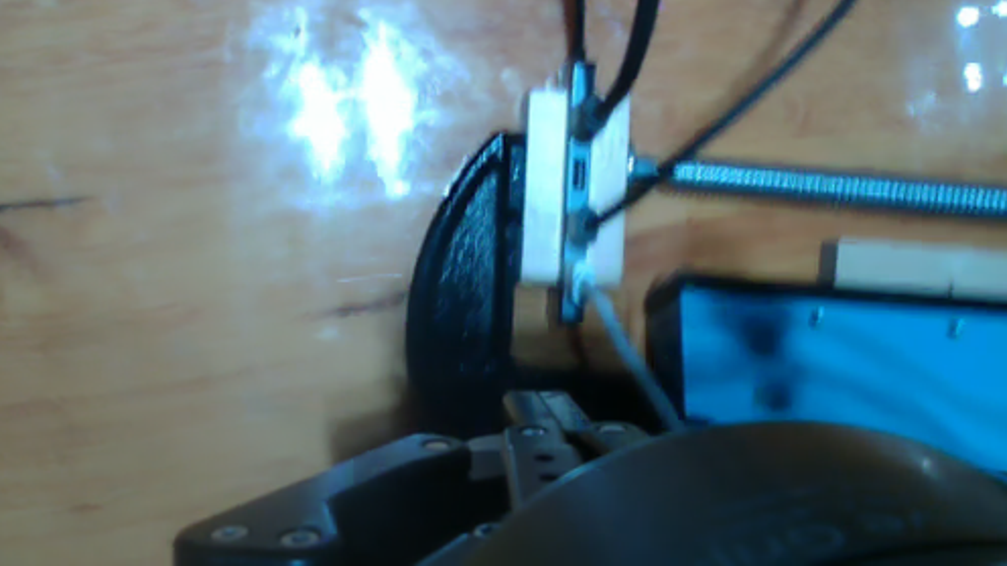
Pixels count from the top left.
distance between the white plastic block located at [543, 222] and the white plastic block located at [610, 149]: 4 cm.
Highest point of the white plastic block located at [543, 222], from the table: 3 cm.
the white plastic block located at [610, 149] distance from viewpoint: 35 cm.
